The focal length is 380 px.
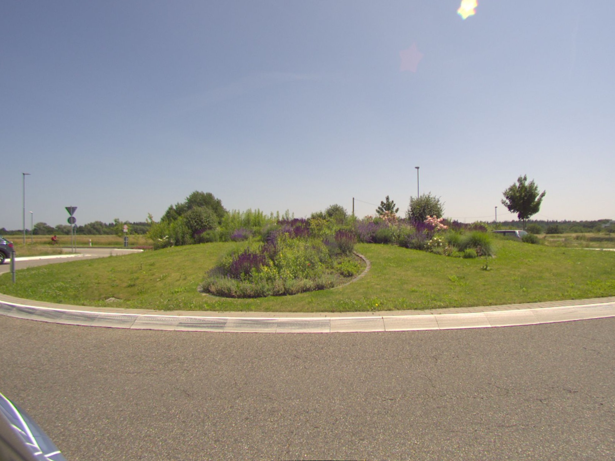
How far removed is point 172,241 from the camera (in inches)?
694

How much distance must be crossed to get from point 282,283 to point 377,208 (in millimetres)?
37763

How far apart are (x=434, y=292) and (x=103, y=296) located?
25.1 feet

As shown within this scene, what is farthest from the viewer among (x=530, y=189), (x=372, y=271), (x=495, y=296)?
(x=530, y=189)

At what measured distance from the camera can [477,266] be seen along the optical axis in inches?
370

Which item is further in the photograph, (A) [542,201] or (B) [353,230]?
(A) [542,201]

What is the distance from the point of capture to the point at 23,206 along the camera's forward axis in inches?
1658

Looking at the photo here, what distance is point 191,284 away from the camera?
9022mm

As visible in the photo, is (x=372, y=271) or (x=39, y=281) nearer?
(x=372, y=271)

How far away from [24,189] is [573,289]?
164 feet

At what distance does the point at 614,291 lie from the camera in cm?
672

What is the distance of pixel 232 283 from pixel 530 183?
3769 cm

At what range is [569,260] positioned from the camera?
10.7 metres

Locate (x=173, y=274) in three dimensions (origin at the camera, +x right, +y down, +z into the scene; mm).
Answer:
(-3638, 1168, 10686)

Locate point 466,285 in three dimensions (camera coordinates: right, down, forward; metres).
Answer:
(3.20, 1.07, 7.56)

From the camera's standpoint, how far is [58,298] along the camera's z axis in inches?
299

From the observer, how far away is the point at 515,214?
126 feet

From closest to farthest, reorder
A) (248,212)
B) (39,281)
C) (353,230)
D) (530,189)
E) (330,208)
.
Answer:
1. (39,281)
2. (353,230)
3. (248,212)
4. (330,208)
5. (530,189)

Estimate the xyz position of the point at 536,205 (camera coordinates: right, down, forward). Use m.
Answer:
(22.58, -2.39, 36.77)

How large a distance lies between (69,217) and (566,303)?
34.8 m

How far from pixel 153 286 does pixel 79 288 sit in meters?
1.76

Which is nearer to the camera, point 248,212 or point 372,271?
point 372,271

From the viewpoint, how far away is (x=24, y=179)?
42.1 metres
